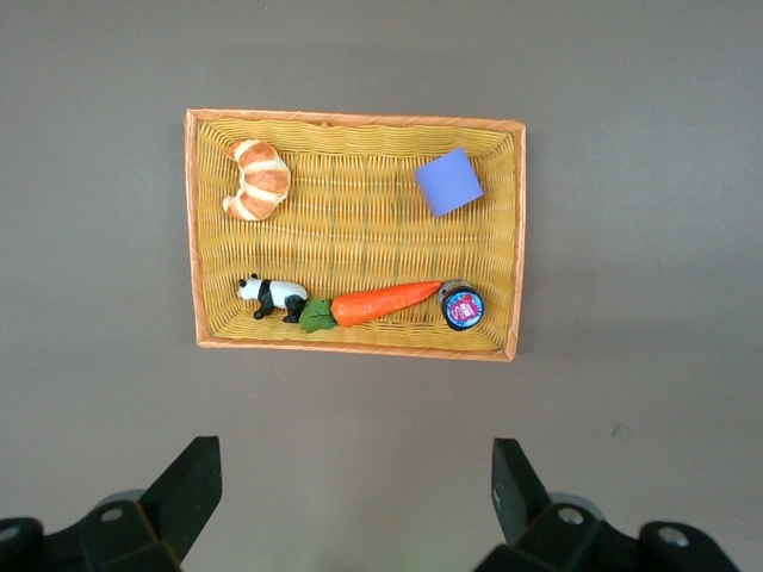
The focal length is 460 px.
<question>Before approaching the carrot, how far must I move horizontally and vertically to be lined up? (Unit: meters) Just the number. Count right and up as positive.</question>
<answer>-0.031, 0.002</answer>
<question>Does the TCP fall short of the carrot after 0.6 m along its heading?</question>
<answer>no</answer>
